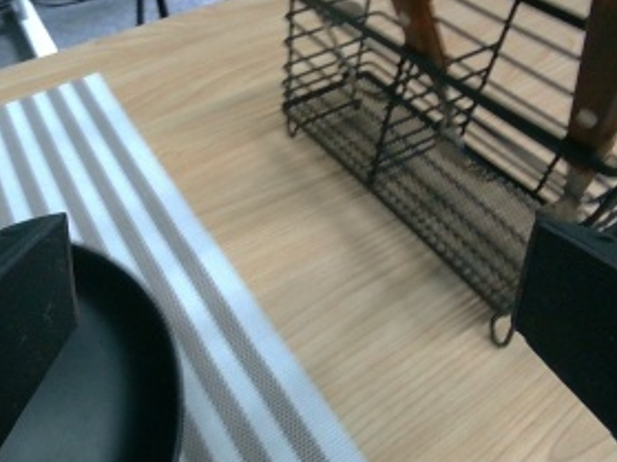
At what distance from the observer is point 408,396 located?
249 mm

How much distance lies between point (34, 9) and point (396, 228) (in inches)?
68.83

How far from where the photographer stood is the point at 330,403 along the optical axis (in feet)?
0.80

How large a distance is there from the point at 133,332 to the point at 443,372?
16.1cm

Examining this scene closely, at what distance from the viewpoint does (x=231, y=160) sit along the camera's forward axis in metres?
0.35

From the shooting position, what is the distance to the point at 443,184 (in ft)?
1.11

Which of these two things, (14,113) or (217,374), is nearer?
(217,374)

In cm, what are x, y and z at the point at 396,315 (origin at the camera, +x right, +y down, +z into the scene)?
(4.8, 4.7, 27.8)

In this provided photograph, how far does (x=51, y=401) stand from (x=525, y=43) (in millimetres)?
477

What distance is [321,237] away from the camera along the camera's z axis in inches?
12.12

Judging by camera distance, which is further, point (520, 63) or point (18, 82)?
point (520, 63)

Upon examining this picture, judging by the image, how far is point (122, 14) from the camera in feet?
5.35

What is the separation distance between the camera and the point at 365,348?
0.864 feet

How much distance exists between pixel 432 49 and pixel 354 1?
34.1 cm

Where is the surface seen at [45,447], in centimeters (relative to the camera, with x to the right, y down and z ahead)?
(-12.2, 10.1, 21.1)

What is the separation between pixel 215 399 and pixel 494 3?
477mm

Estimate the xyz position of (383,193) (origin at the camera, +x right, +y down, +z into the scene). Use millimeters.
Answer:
(50, -26, 334)

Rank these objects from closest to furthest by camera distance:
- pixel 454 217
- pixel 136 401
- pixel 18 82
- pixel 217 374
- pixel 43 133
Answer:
pixel 136 401 → pixel 217 374 → pixel 454 217 → pixel 43 133 → pixel 18 82

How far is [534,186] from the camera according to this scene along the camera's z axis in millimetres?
344

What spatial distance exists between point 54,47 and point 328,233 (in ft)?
4.99

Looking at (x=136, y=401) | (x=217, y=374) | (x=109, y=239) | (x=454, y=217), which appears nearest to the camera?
(x=136, y=401)

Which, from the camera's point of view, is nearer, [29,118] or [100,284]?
[100,284]

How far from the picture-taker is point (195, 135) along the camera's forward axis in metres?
0.36
